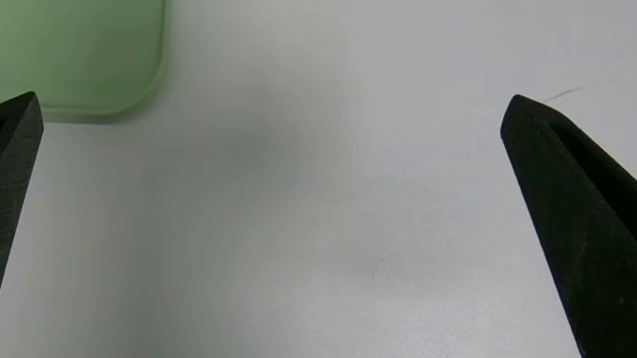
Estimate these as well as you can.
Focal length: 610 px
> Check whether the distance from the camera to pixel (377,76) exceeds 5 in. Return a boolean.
true
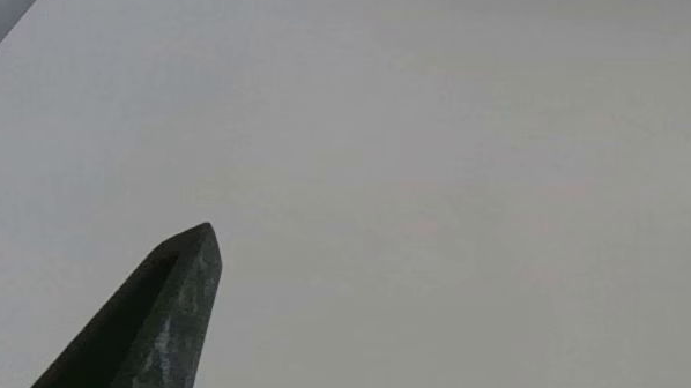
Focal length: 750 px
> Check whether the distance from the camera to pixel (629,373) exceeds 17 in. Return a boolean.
false
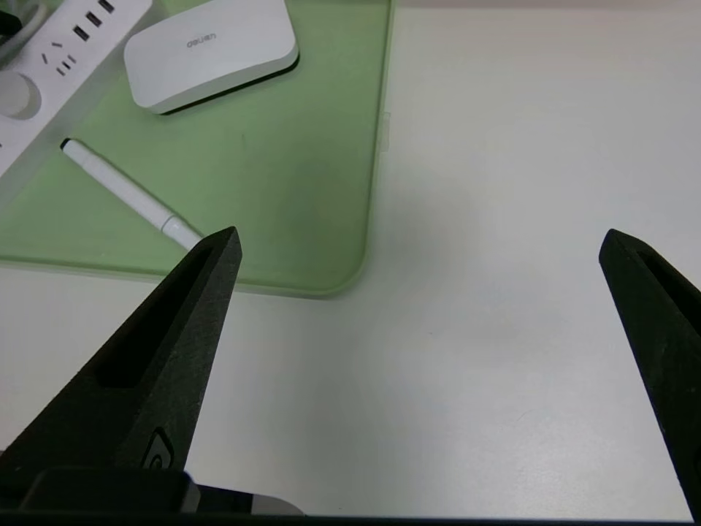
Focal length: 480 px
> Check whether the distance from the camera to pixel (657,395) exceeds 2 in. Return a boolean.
true
